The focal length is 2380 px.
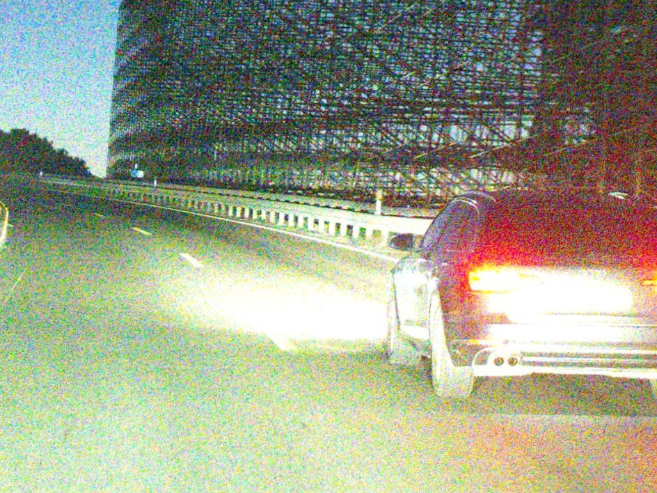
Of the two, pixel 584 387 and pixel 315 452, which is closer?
pixel 315 452

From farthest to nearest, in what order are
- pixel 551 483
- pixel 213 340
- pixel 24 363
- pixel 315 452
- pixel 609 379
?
pixel 213 340 > pixel 24 363 > pixel 609 379 > pixel 315 452 > pixel 551 483

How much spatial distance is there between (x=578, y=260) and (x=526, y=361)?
2.27 ft

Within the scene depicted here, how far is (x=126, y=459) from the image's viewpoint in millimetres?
12882

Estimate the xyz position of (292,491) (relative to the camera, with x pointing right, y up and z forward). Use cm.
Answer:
(-18, -119, 1171)

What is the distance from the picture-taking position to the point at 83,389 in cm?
1681

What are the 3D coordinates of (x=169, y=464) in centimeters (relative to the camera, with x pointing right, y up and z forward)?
(-85, -116, 1273)

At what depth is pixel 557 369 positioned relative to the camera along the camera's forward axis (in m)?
14.7

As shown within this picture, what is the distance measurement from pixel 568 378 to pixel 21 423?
3380 millimetres

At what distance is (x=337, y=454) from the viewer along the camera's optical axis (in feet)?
43.7

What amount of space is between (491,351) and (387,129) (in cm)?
6090

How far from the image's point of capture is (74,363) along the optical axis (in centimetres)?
1923

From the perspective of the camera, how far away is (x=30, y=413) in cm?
1515

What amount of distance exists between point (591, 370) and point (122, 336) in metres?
8.22

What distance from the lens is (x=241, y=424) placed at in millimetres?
14982

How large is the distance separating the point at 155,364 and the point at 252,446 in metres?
5.64

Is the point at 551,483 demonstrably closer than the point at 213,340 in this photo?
Yes

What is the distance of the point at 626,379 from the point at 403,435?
1.40 metres

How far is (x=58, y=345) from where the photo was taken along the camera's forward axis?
20975mm

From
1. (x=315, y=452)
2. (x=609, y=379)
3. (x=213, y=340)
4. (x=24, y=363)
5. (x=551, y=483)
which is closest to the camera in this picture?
(x=551, y=483)

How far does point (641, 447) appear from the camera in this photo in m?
14.2

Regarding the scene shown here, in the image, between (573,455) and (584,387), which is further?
(584,387)

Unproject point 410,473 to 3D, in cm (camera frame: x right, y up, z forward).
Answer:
(43, -119, 1263)
